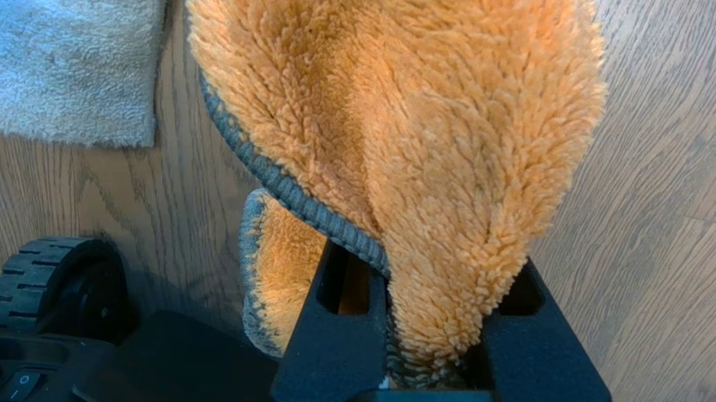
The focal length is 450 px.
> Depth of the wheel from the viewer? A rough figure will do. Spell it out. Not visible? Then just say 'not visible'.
Sixteen inches
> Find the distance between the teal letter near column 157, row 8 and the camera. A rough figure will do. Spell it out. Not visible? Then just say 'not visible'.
not visible
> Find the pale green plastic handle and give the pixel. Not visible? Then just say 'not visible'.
not visible
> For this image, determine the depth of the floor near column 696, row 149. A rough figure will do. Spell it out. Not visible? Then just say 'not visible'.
Seventeen inches
